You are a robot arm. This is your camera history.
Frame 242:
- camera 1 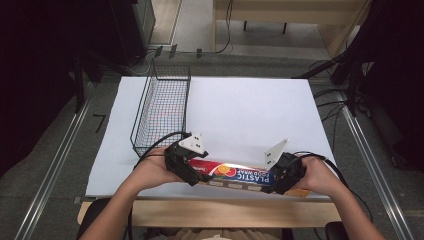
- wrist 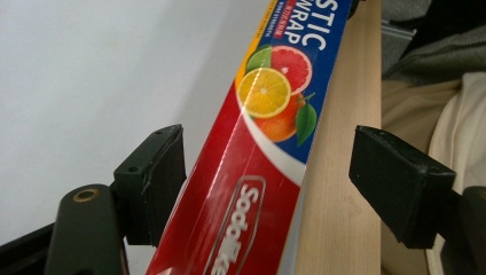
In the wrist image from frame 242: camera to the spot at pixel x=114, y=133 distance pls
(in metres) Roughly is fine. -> Measured from the camera, the spot at pixel x=114, y=133 is 0.21 m away.
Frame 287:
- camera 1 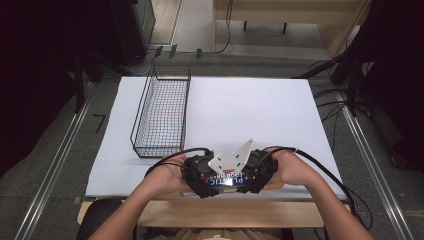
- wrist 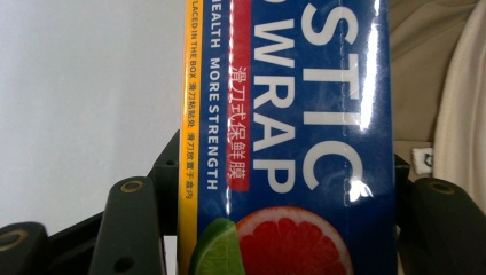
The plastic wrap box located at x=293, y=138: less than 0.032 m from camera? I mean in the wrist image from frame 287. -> no
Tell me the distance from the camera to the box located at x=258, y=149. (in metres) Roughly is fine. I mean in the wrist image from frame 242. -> Along the camera's viewing axis, the box located at x=258, y=149 is 0.12 m out.
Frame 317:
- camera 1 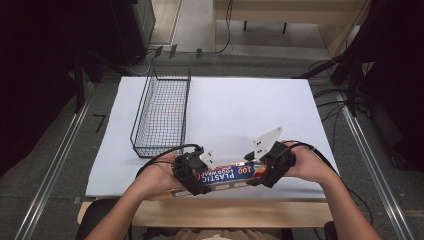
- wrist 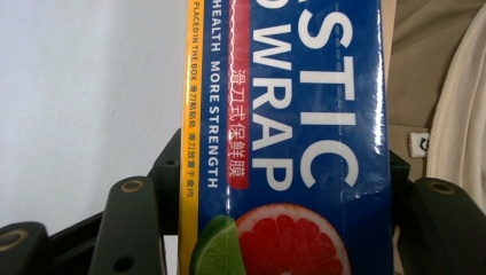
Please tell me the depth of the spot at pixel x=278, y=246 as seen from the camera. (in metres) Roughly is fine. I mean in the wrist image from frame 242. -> The depth at the spot at pixel x=278, y=246 is 0.11 m.
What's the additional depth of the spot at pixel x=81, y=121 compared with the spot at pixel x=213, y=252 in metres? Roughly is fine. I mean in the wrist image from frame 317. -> Behind the spot at pixel x=213, y=252, at a greater camera distance, sits the spot at pixel x=81, y=121, by 0.09 m.
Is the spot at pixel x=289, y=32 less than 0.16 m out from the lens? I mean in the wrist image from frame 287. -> yes
